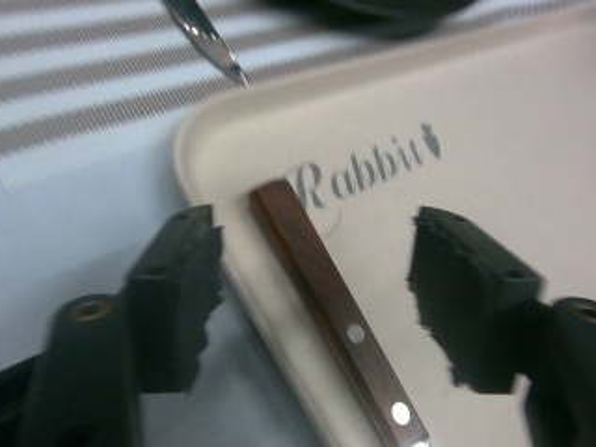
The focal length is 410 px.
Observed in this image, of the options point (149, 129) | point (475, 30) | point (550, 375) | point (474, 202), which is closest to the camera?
point (550, 375)

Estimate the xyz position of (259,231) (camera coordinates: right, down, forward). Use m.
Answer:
(-0.014, 0.003, 0.150)

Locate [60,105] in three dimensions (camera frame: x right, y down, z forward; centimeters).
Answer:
(-9.2, -4.6, 15.1)

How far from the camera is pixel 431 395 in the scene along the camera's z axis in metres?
0.141

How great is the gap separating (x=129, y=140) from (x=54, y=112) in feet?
0.096

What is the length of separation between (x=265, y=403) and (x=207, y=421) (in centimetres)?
1.8

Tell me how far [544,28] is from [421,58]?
0.129 m

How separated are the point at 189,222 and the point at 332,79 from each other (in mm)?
124

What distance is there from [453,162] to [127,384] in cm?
18.4

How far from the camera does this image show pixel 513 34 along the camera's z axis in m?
0.264

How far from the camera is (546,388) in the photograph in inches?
2.59

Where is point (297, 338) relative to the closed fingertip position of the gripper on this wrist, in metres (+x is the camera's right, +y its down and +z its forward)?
(-0.005, 0.036, 0.023)

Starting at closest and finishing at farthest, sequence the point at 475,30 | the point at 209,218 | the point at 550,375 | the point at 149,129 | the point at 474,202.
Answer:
the point at 550,375, the point at 209,218, the point at 149,129, the point at 474,202, the point at 475,30

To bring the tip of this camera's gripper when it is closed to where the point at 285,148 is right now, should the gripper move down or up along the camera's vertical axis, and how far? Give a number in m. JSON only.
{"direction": "up", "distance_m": 0.034}

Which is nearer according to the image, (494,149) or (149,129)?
(149,129)

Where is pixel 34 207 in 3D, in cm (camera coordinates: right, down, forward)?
(-8.8, -0.5, 13.0)

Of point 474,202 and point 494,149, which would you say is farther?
point 494,149

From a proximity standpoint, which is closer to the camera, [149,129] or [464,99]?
[149,129]

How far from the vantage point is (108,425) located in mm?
46

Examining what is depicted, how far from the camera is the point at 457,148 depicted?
0.205 meters

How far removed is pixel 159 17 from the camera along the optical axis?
18.7 centimetres

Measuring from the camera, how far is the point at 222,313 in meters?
0.135

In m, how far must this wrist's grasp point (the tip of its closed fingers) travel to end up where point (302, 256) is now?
0.033

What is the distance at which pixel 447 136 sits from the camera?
0.678 ft

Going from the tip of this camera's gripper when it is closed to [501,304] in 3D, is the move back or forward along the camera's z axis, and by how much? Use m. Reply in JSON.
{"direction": "back", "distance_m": 0.038}

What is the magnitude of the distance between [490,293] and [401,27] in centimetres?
21.2

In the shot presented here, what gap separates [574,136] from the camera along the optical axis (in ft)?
0.797
